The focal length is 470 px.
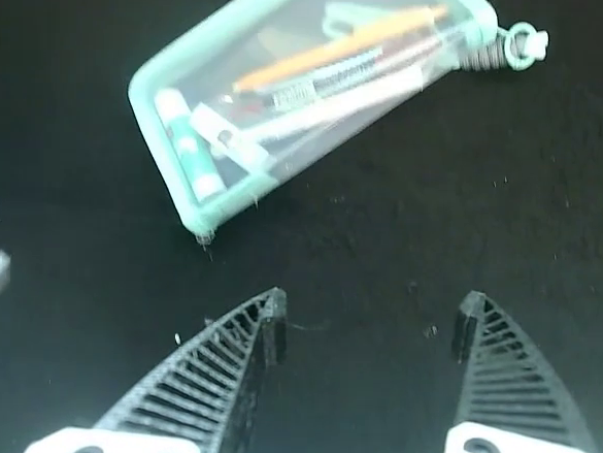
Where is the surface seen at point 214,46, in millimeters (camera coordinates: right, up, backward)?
(-61, 126, -328)

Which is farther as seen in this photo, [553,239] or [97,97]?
[97,97]

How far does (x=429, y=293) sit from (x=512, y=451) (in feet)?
0.678

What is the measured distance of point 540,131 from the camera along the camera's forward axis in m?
0.281

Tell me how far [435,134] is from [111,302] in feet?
0.814

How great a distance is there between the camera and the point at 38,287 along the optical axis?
34.7 cm

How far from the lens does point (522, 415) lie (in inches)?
3.34

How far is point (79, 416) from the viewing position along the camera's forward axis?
0.315 m

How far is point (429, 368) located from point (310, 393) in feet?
0.233

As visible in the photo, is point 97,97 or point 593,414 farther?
point 97,97

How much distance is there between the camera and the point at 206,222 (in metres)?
0.300

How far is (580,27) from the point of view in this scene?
0.950ft

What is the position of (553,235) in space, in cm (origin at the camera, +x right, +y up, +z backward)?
(14.2, -0.5, -26.5)

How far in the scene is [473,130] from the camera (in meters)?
0.292

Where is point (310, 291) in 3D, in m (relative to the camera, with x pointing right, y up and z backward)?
(0.006, -0.041, -0.295)

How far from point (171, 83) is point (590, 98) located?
272mm

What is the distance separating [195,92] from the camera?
33.0cm

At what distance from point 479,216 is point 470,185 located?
2.0cm

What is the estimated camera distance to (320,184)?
1.021 feet

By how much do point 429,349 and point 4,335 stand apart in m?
0.299
